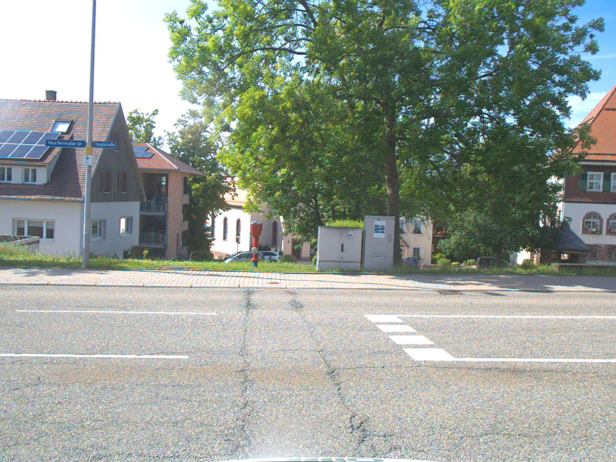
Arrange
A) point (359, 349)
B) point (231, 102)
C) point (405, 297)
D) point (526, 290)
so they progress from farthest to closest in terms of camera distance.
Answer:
point (231, 102) → point (526, 290) → point (405, 297) → point (359, 349)

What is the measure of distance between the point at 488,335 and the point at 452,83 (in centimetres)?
872

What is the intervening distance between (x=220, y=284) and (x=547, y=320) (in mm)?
6732

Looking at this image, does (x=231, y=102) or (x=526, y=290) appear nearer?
(x=526, y=290)

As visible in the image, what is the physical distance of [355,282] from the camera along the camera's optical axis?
1410 centimetres

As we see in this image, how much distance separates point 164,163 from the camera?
63.3m

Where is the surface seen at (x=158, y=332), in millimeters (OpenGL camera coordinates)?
(-1962, -1273, -8126)

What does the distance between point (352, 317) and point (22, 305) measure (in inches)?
215

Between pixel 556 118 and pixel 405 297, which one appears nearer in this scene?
pixel 405 297

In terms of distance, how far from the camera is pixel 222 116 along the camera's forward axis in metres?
20.0

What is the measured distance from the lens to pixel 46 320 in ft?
29.3

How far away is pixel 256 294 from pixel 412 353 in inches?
210

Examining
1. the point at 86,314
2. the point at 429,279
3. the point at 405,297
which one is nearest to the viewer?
the point at 86,314

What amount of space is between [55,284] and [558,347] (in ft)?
32.6

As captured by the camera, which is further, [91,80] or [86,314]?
[91,80]

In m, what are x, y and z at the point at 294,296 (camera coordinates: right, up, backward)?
(-0.27, -1.20, -12.02)

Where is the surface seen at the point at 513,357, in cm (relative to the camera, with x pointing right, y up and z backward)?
(238, -140, -722)

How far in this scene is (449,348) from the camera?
7575 mm

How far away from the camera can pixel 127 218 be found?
46.6 meters

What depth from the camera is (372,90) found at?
16.3 metres

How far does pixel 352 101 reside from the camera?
19.1 meters

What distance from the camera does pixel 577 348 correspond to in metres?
7.82

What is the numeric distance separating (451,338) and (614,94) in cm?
6223
